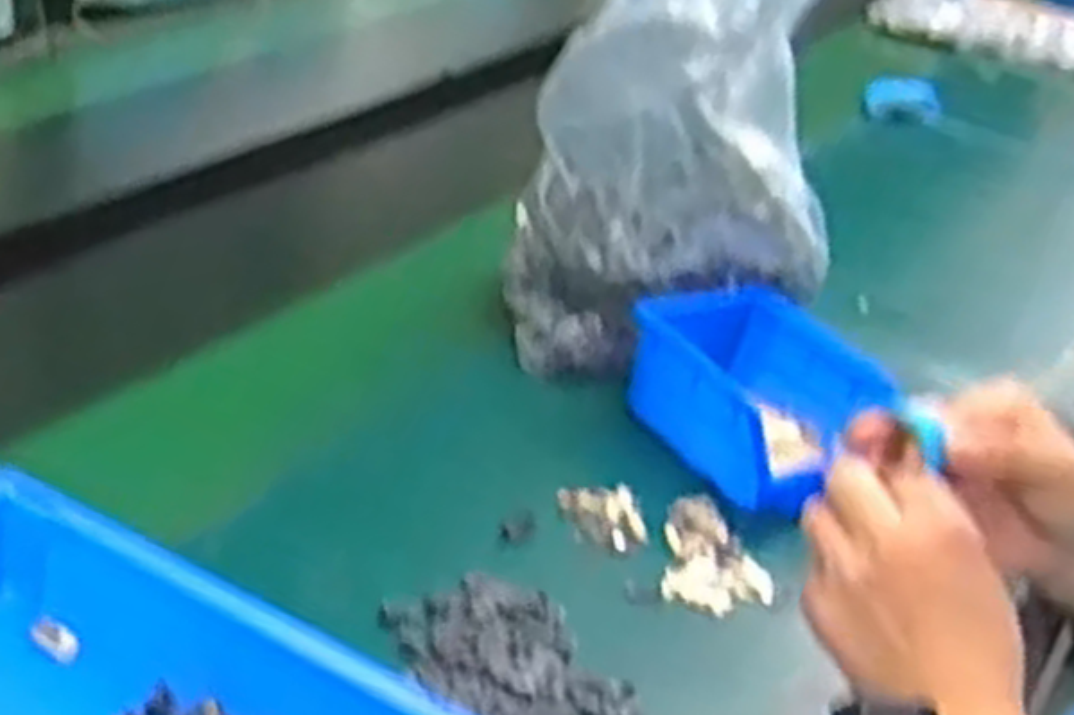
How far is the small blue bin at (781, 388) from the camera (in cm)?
87.2
